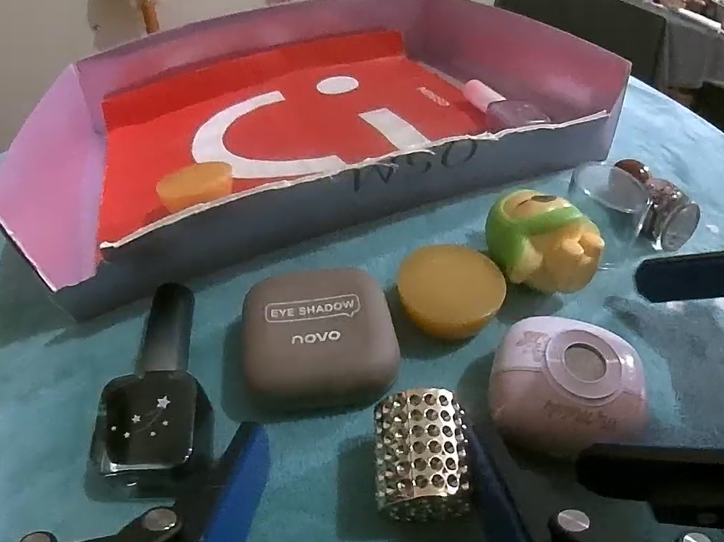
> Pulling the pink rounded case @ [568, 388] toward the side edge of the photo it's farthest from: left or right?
left
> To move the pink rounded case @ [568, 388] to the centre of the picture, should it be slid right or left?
left
